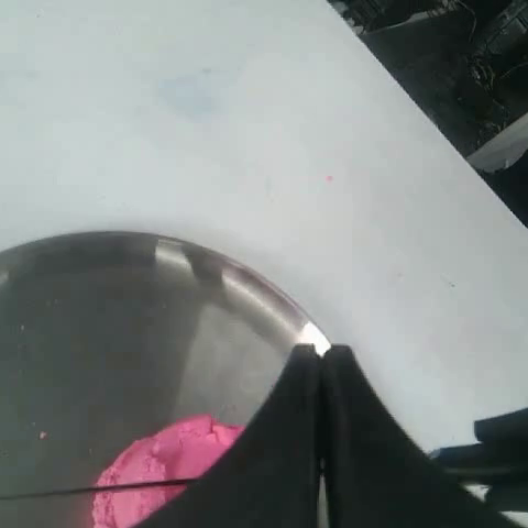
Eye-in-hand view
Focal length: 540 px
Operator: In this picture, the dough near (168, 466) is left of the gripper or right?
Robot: I'm going with left.
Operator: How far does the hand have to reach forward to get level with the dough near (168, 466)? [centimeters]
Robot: Close to 7.4 cm.
